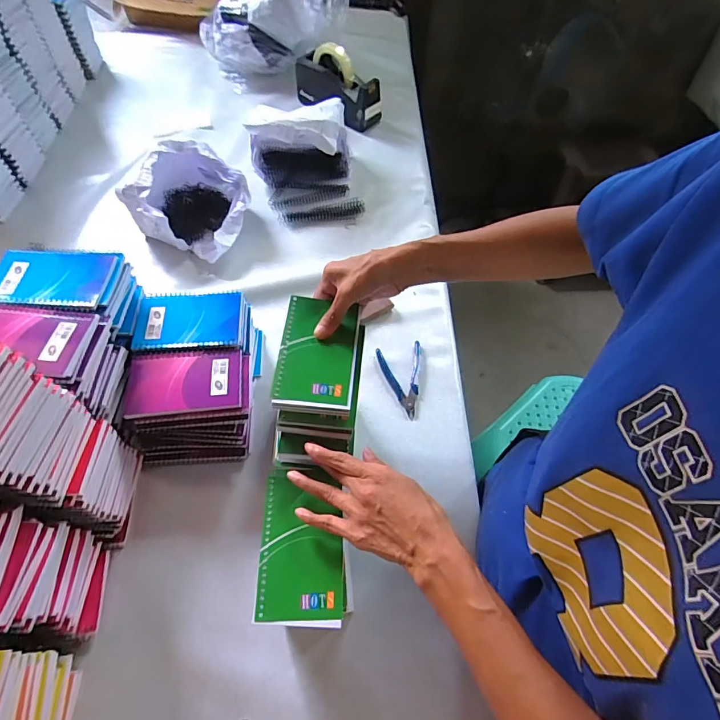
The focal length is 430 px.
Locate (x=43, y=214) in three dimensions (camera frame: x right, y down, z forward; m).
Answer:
(-0.623, -0.287, 0.839)

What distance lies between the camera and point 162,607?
1.590 feet

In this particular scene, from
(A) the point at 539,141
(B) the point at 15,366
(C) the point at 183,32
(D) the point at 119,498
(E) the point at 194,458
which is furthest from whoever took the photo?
(A) the point at 539,141

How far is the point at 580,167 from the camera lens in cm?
181.6

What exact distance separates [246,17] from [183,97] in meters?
0.242

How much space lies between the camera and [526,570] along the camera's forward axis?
366 millimetres

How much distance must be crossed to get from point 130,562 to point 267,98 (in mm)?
1058

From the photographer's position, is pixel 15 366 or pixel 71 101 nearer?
pixel 15 366

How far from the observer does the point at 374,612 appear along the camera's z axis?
19.36 inches

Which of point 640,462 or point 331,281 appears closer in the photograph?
point 640,462

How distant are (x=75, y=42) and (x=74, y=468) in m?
1.112

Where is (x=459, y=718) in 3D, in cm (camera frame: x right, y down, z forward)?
(10.5, 37.7, 44.8)

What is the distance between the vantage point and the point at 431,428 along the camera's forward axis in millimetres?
609

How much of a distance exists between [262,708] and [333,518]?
0.739ft

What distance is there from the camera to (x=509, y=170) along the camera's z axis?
6.043 ft

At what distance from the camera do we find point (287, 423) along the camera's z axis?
44.5cm

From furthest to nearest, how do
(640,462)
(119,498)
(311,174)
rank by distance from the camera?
(311,174)
(119,498)
(640,462)

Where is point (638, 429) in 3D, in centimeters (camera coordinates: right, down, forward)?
(16.7, 4.2, 25.6)

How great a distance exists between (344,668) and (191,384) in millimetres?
361

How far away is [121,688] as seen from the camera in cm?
43.8

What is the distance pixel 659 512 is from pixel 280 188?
0.830 m

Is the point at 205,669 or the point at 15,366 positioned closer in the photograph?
the point at 15,366

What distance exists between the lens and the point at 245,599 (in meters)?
0.493
